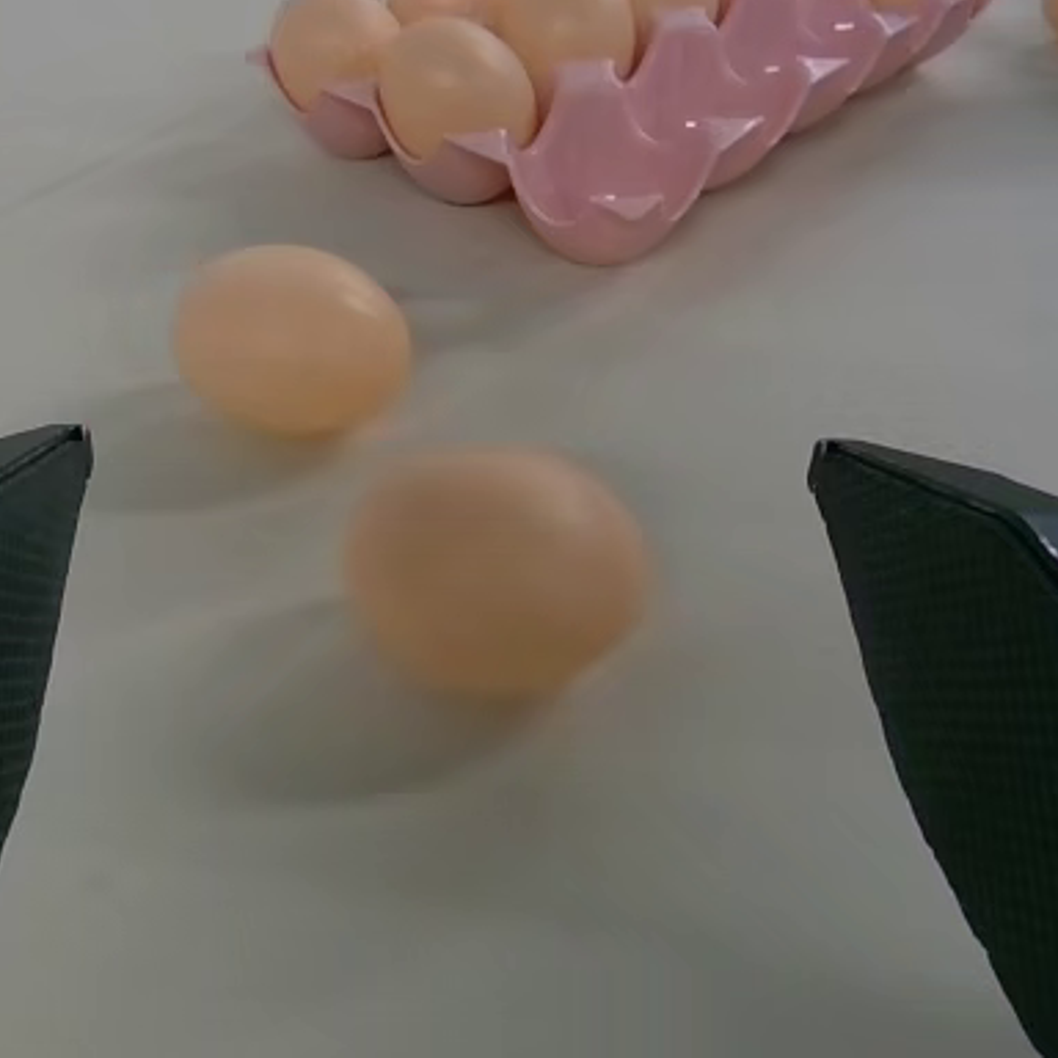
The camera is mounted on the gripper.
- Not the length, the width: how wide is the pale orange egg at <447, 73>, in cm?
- Roughly 3.7 cm.
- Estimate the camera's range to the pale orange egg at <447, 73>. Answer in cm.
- Roughly 26.4 cm.
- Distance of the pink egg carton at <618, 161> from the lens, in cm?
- Roughly 25.7 cm.
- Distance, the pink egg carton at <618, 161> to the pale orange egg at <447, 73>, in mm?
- Roughly 46 mm.
